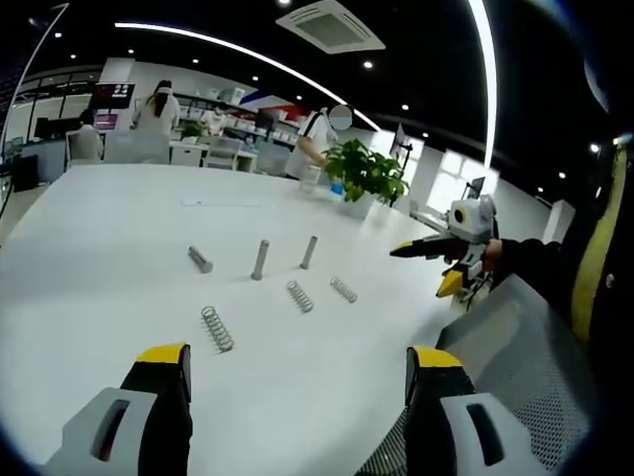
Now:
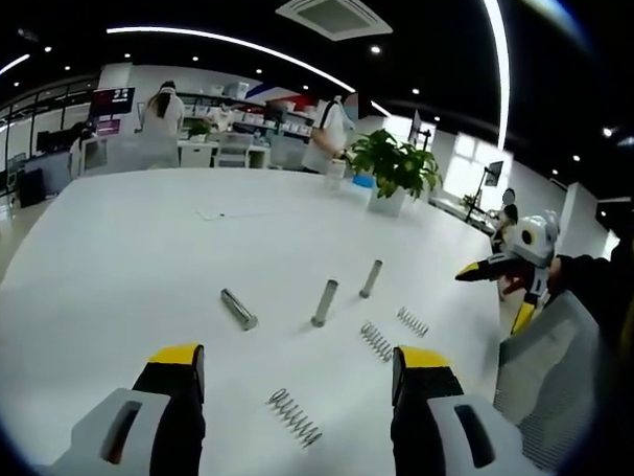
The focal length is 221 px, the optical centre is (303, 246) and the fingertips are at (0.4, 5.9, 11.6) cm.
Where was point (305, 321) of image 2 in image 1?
[247, 275]
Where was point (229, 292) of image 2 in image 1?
[194, 248]
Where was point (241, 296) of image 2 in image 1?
[203, 253]
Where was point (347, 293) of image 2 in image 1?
[289, 264]
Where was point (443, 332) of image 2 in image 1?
[373, 302]
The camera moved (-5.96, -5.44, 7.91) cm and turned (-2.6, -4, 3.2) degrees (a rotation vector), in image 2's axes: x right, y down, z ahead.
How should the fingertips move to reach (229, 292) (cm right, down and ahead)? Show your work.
Match in image 1: (194, 248)
Lens distortion: small
Corrected for the turn = (194, 248) rotated by (2.6, 4, -3.2) degrees = (213, 244)
Parallax in y = 244 - 292 = -48 px
Pixels from centre = 244 - 246 = -2 px
Depth = (focal length * move down - pixels from centre * move ahead) / parallax = (221 * (-5.44) - (-2) * 7.91) / (-48) = (-1202.24 - (-15.82)) / (-48) = -1186.42 / (-48) = 24.7 cm
Right of the camera ≈ -8.7 cm
Down from the camera ≈ 5.4 cm
Offset = (right, down, depth) - fingertips = (-8.7, 5.4, 24.7) - (0.4, 5.9, 11.6) = (-9.1, -0.5, 13.1) cm
Between the fingers? no
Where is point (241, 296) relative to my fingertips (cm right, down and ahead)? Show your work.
Match in image 1: (203, 253)
Lens distortion: small
Corrected for the turn = (203, 253) rotated by (2.6, 4, -3.2) degrees = (221, 248)
Parallax in y = 248 - 296 = -48 px
Pixels from centre = 248 - 246 = 2 px
Depth = (focal length * move down - pixels from centre * move ahead) / parallax = (221 * (-5.44) - 2 * 7.91) / (-48) = (-1202.24 - 15.82) / (-48) = -1218.06 / (-48) = 25.4 cm
Right of the camera ≈ -7.5 cm
Down from the camera ≈ 6.0 cm
Offset = (right, down, depth) - fingertips = (-7.5, 6.0, 25.4) - (0.4, 5.9, 11.6) = (-7.9, 0.1, 13.8) cm
Between the fingers? no
